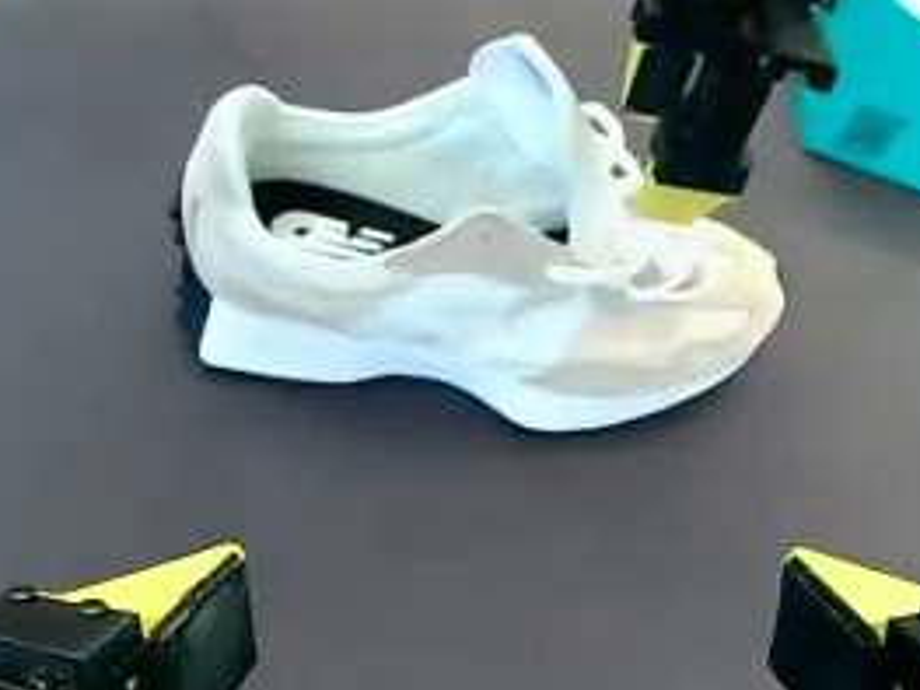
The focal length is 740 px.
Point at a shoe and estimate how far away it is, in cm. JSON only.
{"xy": [449, 236], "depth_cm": 25.6}
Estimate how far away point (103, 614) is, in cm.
7.5
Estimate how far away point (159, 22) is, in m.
0.44
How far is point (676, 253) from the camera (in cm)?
30.9
